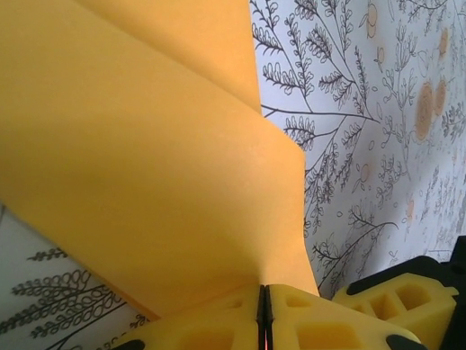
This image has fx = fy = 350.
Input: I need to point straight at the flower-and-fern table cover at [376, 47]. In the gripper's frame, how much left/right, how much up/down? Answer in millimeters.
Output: 50mm to the right and 54mm up.
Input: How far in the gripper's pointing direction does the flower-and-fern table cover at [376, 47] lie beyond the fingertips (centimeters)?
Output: 9.5cm.
